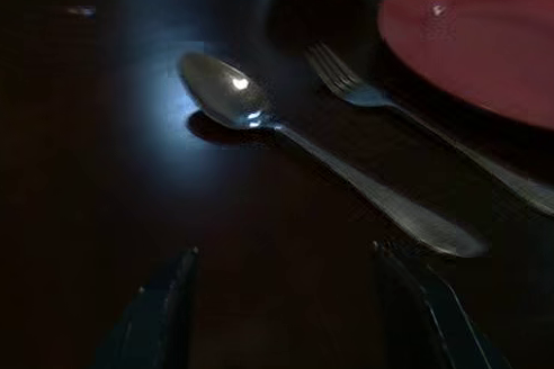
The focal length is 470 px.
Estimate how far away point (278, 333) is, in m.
0.18
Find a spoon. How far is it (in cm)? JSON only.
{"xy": [231, 99], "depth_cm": 26.5}
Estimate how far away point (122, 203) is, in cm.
22.8
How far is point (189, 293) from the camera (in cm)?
9.9
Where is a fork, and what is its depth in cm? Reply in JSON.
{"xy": [553, 203], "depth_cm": 21.8}
